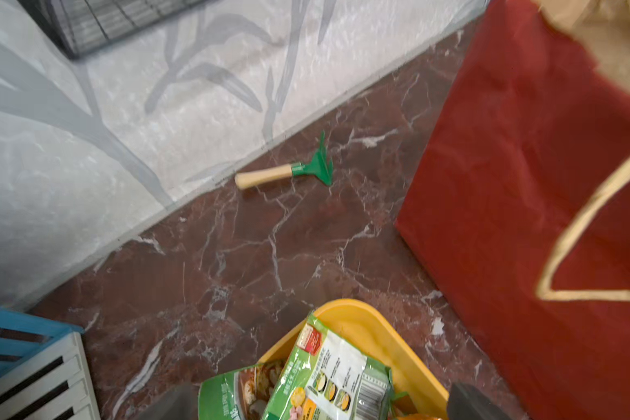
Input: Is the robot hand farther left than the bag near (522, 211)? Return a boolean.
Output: true
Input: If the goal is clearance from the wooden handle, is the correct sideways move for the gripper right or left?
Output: right
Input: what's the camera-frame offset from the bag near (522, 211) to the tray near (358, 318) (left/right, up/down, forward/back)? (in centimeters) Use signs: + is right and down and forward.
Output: (-8.9, 9.8, 12.8)
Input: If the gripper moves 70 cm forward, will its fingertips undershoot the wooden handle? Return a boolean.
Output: false
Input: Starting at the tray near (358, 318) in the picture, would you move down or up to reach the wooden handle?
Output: up
